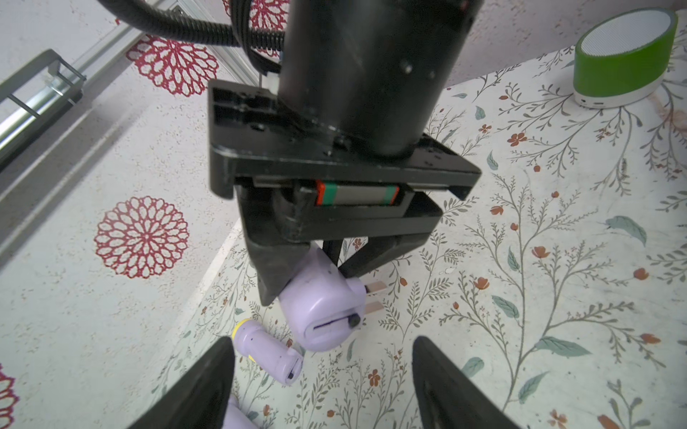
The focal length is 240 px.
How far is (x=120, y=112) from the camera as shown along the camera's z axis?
1.624 feet

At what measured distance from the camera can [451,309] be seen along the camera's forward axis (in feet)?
0.793

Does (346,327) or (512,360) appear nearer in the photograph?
(346,327)

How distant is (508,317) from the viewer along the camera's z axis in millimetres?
212

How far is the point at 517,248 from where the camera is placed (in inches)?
9.20

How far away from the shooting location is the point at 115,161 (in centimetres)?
48.8

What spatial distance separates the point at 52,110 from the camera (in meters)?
0.393

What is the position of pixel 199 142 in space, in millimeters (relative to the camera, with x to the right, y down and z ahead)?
(-314, -161, 596)

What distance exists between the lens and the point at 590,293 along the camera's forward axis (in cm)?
18.8

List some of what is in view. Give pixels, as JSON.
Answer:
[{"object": "green speaker", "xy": [624, 55]}]

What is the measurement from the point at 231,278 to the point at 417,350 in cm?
52.8

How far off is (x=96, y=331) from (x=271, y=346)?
408 mm

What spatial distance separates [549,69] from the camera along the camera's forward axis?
0.313 metres

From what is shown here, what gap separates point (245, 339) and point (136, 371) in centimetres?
36.1

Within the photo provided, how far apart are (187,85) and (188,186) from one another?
224mm

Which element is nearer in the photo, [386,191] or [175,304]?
[386,191]

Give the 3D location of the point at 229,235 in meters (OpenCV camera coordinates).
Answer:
(-0.258, 0.056, 0.641)

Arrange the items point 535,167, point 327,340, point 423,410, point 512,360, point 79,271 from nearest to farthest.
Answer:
1. point 423,410
2. point 327,340
3. point 512,360
4. point 535,167
5. point 79,271
